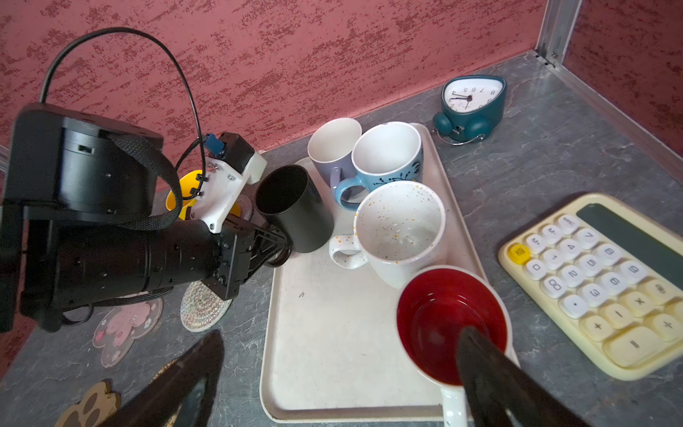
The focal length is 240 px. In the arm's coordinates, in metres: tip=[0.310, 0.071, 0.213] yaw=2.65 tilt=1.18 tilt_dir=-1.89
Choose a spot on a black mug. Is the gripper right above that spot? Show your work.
Black mug: at (295, 211)
Going straight down, the gripper lands at: (413, 384)
Gap right in the image ~ -0.096 m
Gap up in the image ~ 0.167 m
Image right, in the arm's axes = (cos(yaw), sin(yaw)) = (cos(2.65), sin(2.65)) = (-0.882, 0.472)
Image up, in the arm's axes = (-sin(yaw), cos(yaw)) = (-0.472, -0.882)
Move = gap right * image right + gap up * image up = -0.096 * (-0.882, 0.472) + 0.167 * (-0.472, -0.882) = (0.006, -0.193) m
New position = tip + move = (0.310, 0.071) + (0.006, -0.193) = (0.316, -0.122) m
Distance to move = sqrt(0.006**2 + (-0.193)**2) = 0.193 m
Lined up (within 0.02 m)? 0.193 >= 0.02, so no
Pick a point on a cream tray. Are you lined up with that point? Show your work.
Cream tray: at (318, 369)
Going straight down, the gripper lands at: (413, 384)
Gap right in the image ~ -0.104 m
Gap up in the image ~ 0.018 m
Image right, in the arm's axes = (cos(yaw), sin(yaw)) = (cos(2.65), sin(2.65)) = (-0.882, 0.472)
Image up, in the arm's axes = (-sin(yaw), cos(yaw)) = (-0.472, -0.882)
Move = gap right * image right + gap up * image up = -0.104 * (-0.882, 0.472) + 0.018 * (-0.472, -0.882) = (0.083, -0.065) m
New position = tip + move = (0.310, 0.071) + (0.083, -0.065) = (0.393, 0.006) m
Distance to move = sqrt(0.083**2 + (-0.065)**2) = 0.105 m
Lined up (within 0.02 m)? 0.105 >= 0.02, so no
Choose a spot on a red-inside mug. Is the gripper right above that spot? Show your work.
Red-inside mug: at (443, 317)
Going straight down, the gripper lands at: (413, 384)
Gap right in the image ~ 0.044 m
Gap up in the image ~ 0.052 m
Image right, in the arm's axes = (cos(yaw), sin(yaw)) = (cos(2.65), sin(2.65)) = (-0.882, 0.472)
Image up, in the arm's axes = (-sin(yaw), cos(yaw)) = (-0.472, -0.882)
Move = gap right * image right + gap up * image up = 0.044 * (-0.882, 0.472) + 0.052 * (-0.472, -0.882) = (-0.063, -0.025) m
New position = tip + move = (0.310, 0.071) + (-0.063, -0.025) = (0.247, 0.046) m
Distance to move = sqrt((-0.063)**2 + (-0.025)**2) = 0.068 m
Lined up (within 0.02 m)? 0.068 >= 0.02, so no
